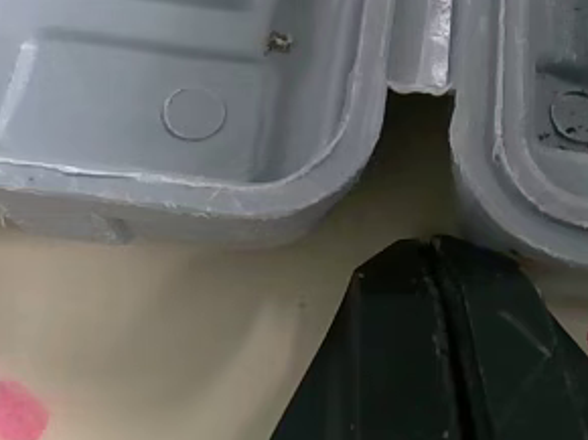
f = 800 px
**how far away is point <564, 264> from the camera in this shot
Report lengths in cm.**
7.8 cm.

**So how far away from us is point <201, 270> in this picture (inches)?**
4.0 in.

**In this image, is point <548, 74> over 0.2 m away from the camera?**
Nope.

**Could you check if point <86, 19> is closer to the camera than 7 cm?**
Nope.

